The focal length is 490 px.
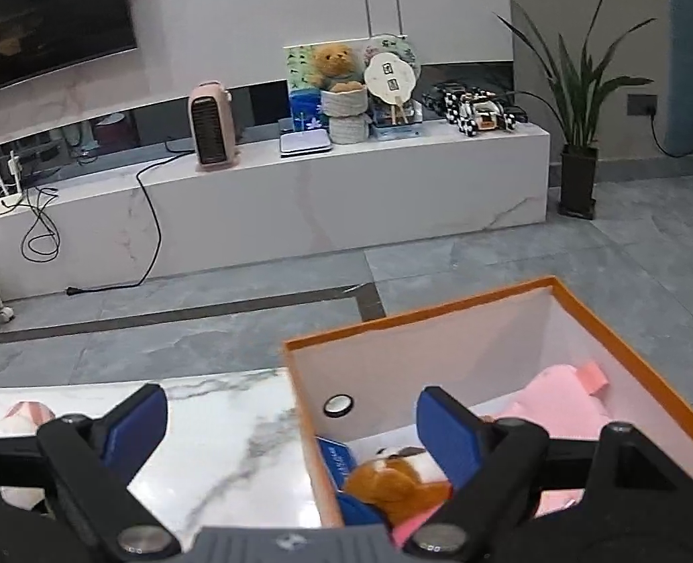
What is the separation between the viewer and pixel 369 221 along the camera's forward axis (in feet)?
4.832

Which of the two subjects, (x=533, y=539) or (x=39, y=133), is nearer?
(x=533, y=539)

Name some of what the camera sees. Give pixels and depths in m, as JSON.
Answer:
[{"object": "small round disc", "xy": [339, 404], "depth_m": 0.366}, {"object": "brown teddy", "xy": [398, 483], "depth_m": 0.273}, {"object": "TV bench", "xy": [302, 200], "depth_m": 1.413}, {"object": "pink plush", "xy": [557, 407], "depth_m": 0.318}, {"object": "grey tiled floor", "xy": [504, 267], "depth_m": 1.358}]

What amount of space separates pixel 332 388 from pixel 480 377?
123 millimetres

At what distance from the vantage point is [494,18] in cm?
144.8

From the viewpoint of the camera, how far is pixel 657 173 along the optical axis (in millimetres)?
1813

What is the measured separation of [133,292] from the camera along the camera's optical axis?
1.418m

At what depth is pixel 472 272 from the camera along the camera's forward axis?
135.6cm

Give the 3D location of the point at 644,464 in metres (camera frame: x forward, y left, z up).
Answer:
(0.077, -0.056, -0.033)

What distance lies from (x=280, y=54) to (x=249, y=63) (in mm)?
100

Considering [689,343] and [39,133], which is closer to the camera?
[689,343]

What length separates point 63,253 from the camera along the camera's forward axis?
4.522ft

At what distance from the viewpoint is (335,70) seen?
1.393 meters

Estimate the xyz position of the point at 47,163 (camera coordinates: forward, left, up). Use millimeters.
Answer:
(1456, 1002, 403)

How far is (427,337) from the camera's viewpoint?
0.355 meters

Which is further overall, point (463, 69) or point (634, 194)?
point (634, 194)

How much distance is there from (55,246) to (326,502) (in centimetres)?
144.4

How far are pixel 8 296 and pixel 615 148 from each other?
2316mm
